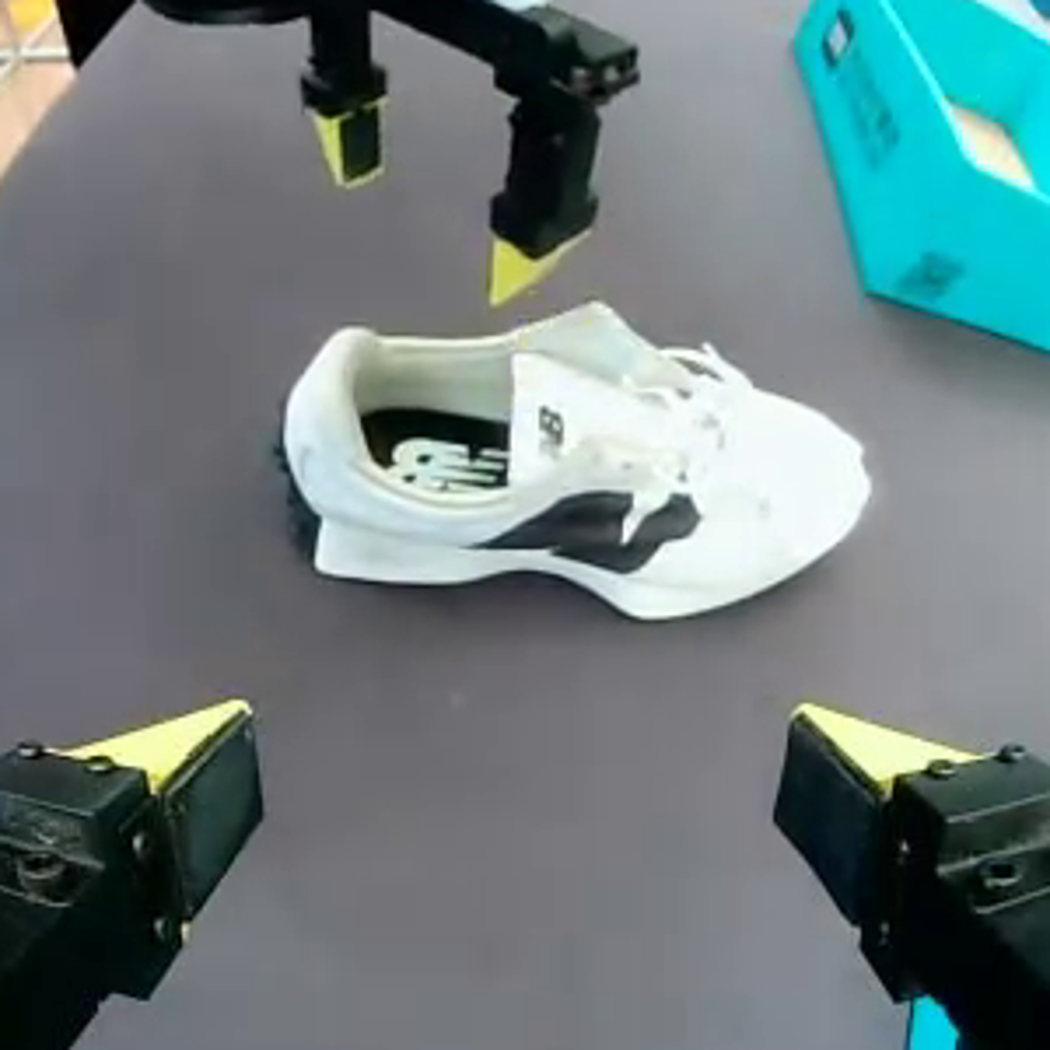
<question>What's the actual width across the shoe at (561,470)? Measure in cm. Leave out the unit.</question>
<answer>12.4</answer>
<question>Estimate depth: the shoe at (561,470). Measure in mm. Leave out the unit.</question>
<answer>276</answer>
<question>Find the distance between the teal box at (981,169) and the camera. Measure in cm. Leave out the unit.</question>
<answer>37.3</answer>
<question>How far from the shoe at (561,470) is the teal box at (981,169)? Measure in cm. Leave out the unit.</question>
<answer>34.3</answer>
